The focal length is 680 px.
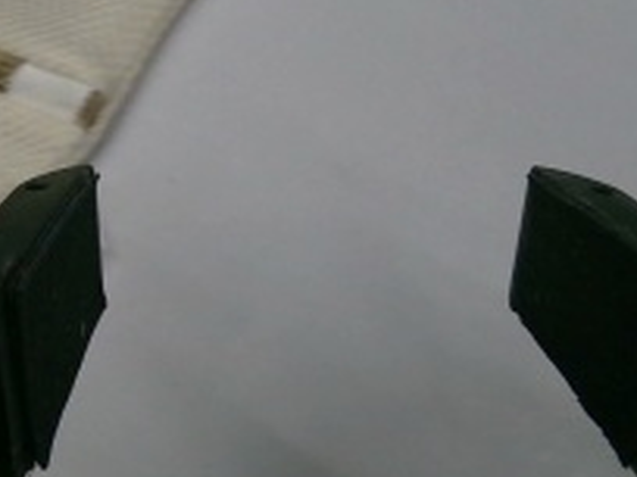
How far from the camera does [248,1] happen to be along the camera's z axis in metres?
0.227

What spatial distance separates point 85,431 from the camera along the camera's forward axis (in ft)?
0.475

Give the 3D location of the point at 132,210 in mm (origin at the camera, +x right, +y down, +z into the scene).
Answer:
(-50, -8, 177)

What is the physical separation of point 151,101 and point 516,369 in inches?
4.89

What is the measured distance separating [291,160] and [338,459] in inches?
3.21

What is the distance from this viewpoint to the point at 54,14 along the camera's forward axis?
0.704 ft

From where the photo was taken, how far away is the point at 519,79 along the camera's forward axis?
21.3 cm

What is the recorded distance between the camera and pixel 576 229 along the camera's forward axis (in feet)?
0.299

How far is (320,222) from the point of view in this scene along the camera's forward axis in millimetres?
178

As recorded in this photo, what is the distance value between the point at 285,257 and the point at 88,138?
0.223ft

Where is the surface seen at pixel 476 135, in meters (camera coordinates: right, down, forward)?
(0.045, -0.030, 0.199)

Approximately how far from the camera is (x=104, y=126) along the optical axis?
19.1 centimetres

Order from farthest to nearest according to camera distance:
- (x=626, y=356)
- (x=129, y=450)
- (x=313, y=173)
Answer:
(x=313, y=173) → (x=129, y=450) → (x=626, y=356)

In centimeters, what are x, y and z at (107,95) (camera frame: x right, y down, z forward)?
(-6.4, -4.3, 19.7)

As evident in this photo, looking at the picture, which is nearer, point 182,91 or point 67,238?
point 67,238

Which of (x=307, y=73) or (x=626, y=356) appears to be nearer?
(x=626, y=356)

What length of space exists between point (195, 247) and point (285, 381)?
42 mm

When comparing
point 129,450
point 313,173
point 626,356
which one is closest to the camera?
point 626,356

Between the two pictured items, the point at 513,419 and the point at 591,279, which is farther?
the point at 513,419

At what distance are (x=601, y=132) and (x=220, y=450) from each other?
0.454 feet

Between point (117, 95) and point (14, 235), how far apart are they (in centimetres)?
13.1

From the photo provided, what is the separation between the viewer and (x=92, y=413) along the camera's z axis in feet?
0.483

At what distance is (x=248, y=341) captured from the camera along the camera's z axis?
0.521ft
